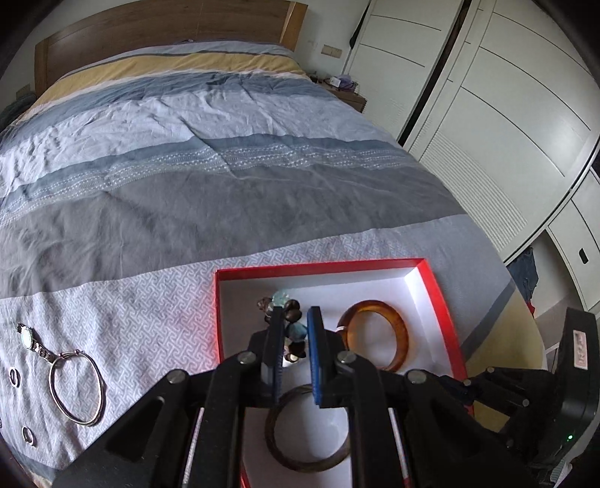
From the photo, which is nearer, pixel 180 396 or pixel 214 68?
pixel 180 396

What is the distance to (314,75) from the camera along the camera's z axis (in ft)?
4.42

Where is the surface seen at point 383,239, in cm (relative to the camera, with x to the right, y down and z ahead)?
(10.5, -1.7, 26.9)

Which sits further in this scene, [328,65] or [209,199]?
[328,65]

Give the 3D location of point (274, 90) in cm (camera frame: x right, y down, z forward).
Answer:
(-7.6, -54.1, 62.9)

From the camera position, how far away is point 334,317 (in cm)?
19.6

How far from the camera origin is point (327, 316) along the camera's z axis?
7.66 inches

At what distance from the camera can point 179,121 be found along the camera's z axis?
0.36 metres

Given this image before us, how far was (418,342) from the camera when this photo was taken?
0.20 metres

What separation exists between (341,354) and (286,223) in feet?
0.61

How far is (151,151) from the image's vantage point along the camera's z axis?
28.9cm

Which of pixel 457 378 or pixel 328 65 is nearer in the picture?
pixel 457 378

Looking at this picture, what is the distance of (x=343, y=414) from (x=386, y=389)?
0.12 m

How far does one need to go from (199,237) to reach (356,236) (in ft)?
0.56

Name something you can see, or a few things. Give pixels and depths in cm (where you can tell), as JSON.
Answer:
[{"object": "small watch", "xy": [32, 339]}, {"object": "brown bangle", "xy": [306, 431]}, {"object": "silver bangle", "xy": [76, 387]}, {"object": "amber bangle", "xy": [374, 333]}, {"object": "red box", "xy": [437, 297], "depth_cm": 19.7}]

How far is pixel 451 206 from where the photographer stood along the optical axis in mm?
400

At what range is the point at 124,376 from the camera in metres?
0.12

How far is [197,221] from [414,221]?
30.3 centimetres
